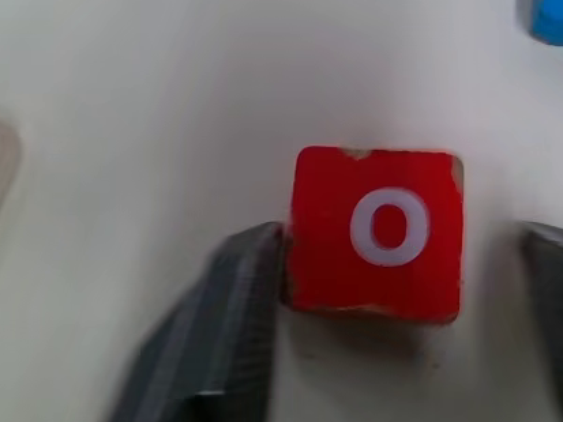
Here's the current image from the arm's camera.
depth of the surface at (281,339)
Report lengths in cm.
Approximately 10 cm.
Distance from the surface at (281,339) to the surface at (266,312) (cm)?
It comes to 2 cm.
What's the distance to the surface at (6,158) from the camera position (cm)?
Maybe 12 cm.
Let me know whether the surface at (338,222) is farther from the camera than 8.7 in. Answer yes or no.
no
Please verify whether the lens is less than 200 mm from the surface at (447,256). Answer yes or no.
yes
